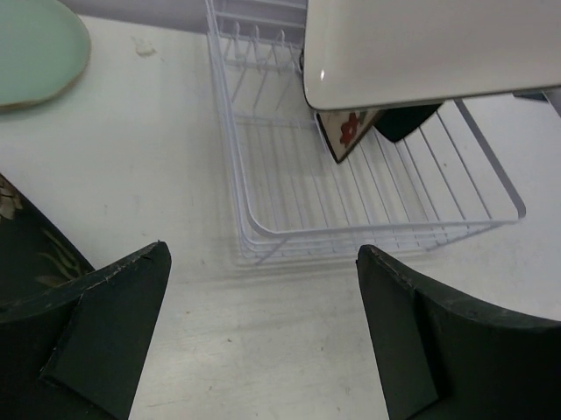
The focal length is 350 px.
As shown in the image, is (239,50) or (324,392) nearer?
(324,392)

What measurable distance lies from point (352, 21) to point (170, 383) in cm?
32.7

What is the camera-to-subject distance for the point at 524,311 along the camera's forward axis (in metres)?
0.451

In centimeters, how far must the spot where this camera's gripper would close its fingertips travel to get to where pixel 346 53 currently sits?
18.0

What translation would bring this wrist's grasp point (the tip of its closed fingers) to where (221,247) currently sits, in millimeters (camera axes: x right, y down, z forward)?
(-50, 19, 216)

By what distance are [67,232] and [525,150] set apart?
2.416ft

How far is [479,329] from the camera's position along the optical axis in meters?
0.060

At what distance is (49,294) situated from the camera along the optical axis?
0.297 ft

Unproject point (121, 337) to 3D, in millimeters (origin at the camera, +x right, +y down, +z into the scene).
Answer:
(-47, 39, 106)

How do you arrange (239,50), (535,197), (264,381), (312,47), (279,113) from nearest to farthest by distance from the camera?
(312,47), (264,381), (279,113), (239,50), (535,197)

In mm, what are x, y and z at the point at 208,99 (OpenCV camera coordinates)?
(-87, -151, 454)

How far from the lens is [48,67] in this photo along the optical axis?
0.391 meters

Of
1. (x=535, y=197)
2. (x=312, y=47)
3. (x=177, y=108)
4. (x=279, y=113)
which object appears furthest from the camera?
(x=535, y=197)

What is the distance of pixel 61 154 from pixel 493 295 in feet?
1.794

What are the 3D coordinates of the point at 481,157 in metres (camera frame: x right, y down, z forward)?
(0.351, -0.093, 0.575)

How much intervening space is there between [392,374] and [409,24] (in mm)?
251

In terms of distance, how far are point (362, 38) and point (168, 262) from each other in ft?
0.703

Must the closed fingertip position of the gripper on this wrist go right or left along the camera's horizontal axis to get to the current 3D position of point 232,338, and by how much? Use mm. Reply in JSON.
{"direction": "left", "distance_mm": 34}

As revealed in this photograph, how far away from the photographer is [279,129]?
0.466 m

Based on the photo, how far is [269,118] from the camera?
1.540ft

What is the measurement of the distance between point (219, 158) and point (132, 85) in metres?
0.146

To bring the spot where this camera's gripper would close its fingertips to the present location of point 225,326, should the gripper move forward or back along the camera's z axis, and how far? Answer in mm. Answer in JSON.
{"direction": "forward", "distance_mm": 180}

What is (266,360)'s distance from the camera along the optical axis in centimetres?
32.7

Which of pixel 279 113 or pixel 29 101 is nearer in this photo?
pixel 29 101

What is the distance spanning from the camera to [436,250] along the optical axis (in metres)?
0.454

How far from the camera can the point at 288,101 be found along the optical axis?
0.497 meters

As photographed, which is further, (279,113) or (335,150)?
(279,113)
